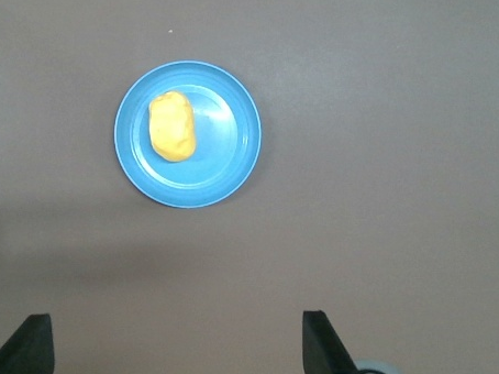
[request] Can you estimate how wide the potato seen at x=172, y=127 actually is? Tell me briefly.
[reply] The width across the potato seen at x=172, y=127 works out to 2 inches.
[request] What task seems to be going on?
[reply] The gripper may be about to pick up or has just placed a yellow item on a dish, though the photo alone doesn't show which.
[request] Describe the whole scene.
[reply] A round blue plate holding a lumpy yellow object rests on a plain grayish-brown surface. Two dark gripper fingers show at the bottom edge, and a pale bluish object is partly visible near the right finger. The rest of the surface is mostly empty.
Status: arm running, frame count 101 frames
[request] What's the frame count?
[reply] 101 frames
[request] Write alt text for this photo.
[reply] A lumpy yellow object sits on a round blue plate on a plain grayish-brown surface, with dark gripper fingers at the bottom edge.
